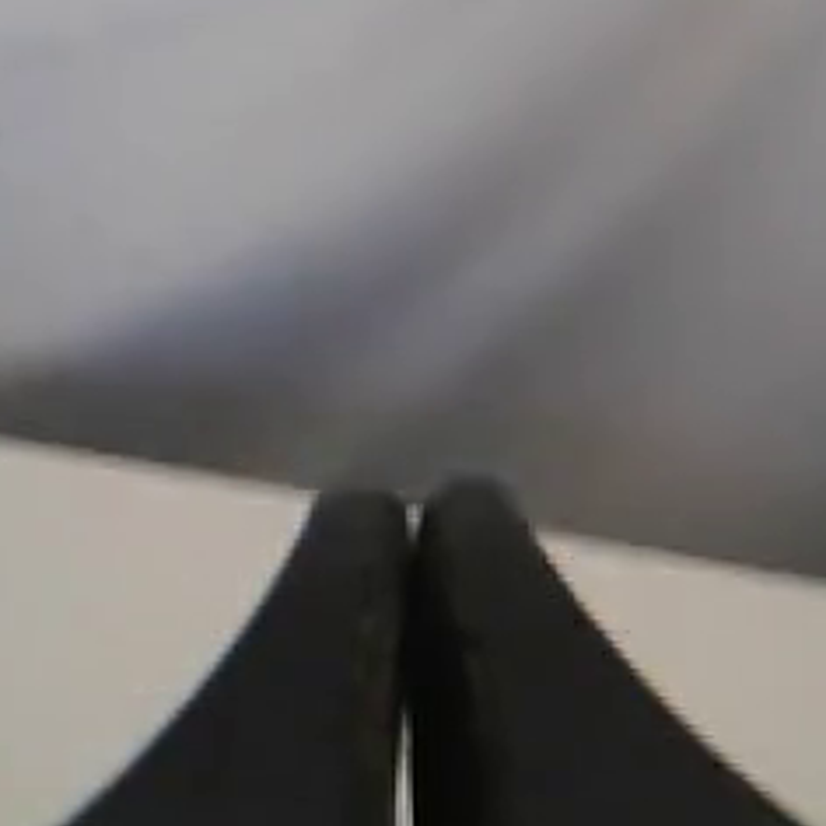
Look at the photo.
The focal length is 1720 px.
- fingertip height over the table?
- 32.8 cm.
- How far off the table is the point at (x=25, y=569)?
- 0.0 cm.
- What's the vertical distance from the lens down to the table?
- 40.4 cm.
